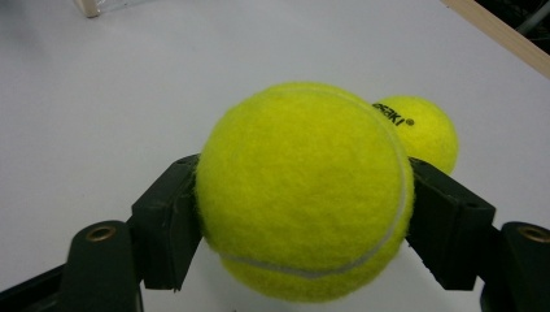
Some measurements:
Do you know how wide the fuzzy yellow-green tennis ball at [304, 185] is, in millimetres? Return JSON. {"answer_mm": 59}
